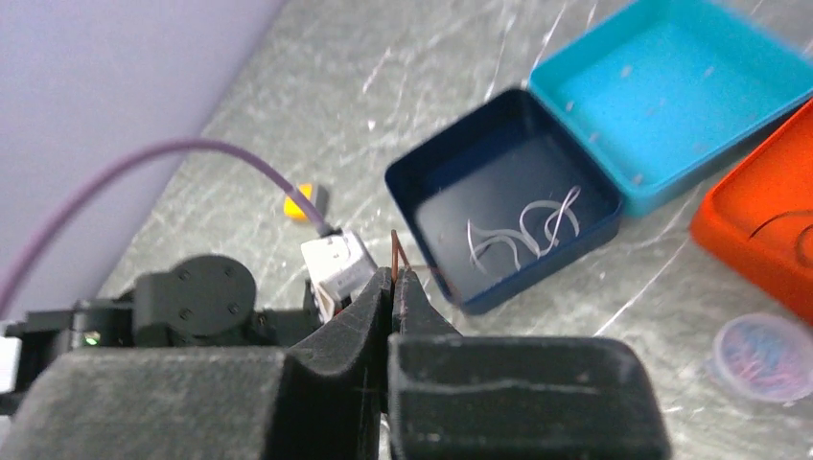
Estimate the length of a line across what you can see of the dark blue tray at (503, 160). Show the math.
Actual size ≈ 19.3 cm
Opposite edges: (457, 121), (550, 275)
Size in the image = √((550 - 457)² + (275 - 121)²) = 180 px
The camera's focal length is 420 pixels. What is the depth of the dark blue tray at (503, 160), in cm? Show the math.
Depth = focal length · actual size / size in the image = 420 · 19.3 / 180 = 45.0 cm
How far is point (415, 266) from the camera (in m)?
0.470
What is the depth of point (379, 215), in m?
0.516
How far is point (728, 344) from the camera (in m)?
0.305
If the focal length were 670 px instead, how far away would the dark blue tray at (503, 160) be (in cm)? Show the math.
Depth = focal length · actual size / size in the image = 670 · 19.3 / 180 = 71.8 cm
